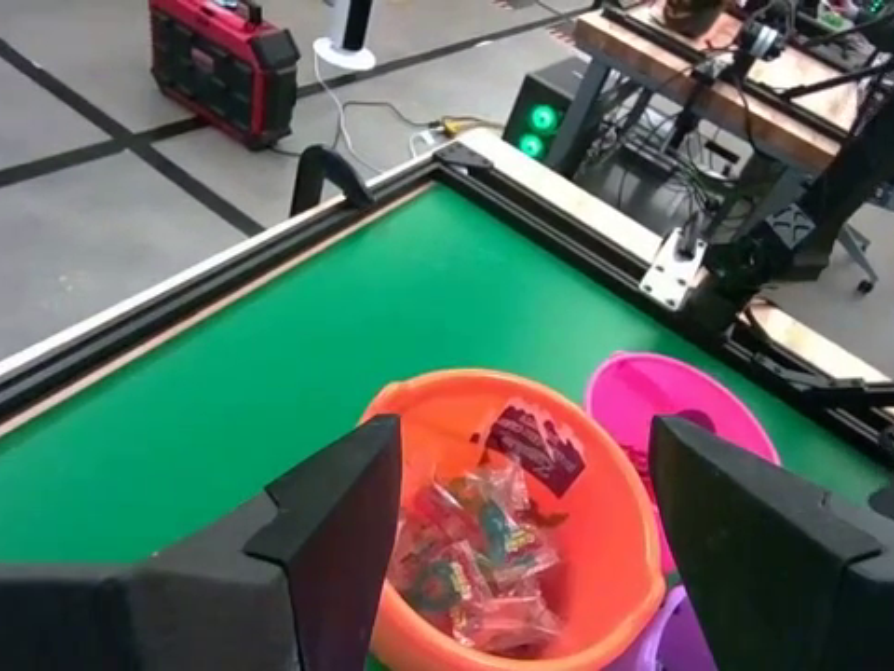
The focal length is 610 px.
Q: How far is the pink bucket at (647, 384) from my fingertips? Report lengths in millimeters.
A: Something like 374mm.
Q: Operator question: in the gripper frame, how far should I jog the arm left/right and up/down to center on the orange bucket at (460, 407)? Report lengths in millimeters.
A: Shift 22mm left and 106mm down.
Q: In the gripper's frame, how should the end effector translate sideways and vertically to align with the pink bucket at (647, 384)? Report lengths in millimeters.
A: Go 118mm right and 135mm down.
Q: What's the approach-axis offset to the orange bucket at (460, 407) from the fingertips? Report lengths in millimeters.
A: 231mm more.
